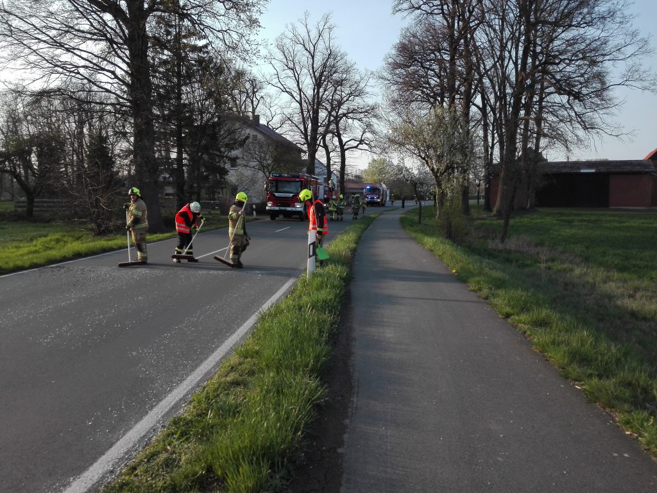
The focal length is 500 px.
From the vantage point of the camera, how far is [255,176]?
4697 centimetres

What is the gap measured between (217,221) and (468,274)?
838 inches

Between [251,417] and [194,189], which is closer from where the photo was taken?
[251,417]

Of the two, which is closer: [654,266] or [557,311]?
[557,311]

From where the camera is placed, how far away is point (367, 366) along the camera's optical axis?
5066 millimetres

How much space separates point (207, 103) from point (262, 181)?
741 inches

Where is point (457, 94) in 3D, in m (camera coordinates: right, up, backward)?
(7.95, 9.33, -31.06)

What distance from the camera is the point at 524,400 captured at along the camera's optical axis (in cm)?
430

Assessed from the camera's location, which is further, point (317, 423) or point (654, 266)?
point (654, 266)

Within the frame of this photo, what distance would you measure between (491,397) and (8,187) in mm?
73832

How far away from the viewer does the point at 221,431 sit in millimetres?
3385

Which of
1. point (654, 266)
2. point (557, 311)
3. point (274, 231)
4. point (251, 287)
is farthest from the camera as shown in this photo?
point (274, 231)

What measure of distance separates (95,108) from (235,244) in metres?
14.3

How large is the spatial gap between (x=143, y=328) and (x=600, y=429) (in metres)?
5.06

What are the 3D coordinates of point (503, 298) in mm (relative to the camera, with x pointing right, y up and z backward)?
(2775, -820, -8016)

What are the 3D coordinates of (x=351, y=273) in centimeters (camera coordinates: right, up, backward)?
(51, -59, -1089)

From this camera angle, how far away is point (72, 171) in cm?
2366

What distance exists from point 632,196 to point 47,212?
52.5 meters

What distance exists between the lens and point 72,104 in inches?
835

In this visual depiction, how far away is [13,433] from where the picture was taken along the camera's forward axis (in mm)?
3582

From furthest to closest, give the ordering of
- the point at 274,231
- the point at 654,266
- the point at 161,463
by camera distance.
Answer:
the point at 274,231, the point at 654,266, the point at 161,463

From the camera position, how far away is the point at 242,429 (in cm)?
329

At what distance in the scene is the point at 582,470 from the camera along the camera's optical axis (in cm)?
322
